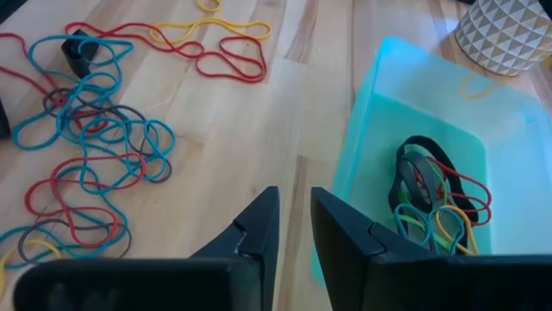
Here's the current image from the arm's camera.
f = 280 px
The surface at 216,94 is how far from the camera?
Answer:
29.1 cm.
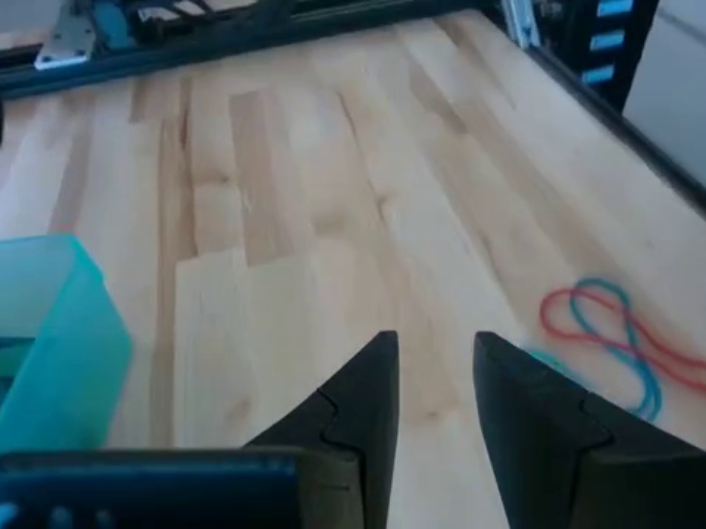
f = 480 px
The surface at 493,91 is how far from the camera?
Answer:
39.1 cm.
